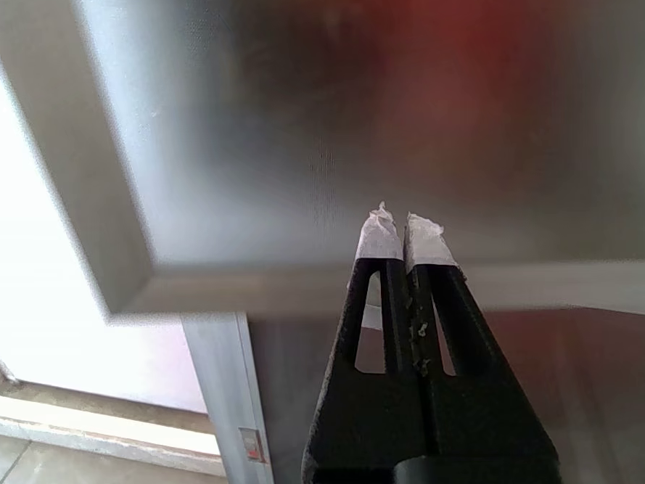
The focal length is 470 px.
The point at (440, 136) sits 274 millimetres from the camera.
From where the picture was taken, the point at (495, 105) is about 264 millimetres away.
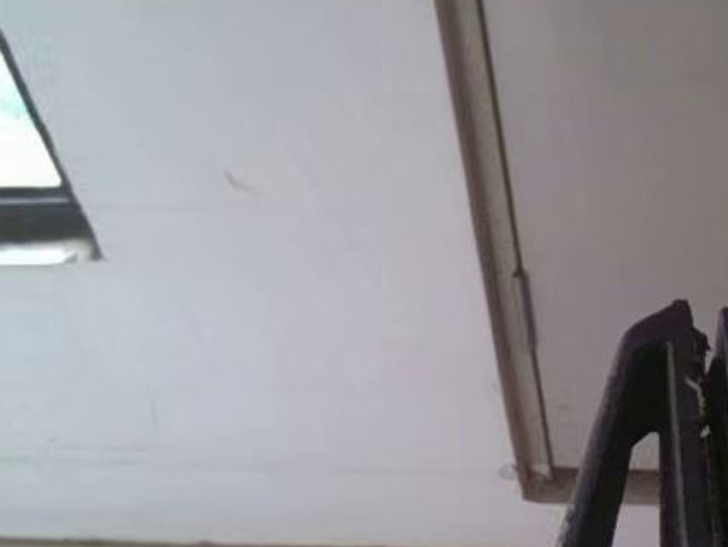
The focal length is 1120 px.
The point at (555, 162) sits 1078 millimetres from the camera.
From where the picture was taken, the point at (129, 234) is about 1223 millimetres away.
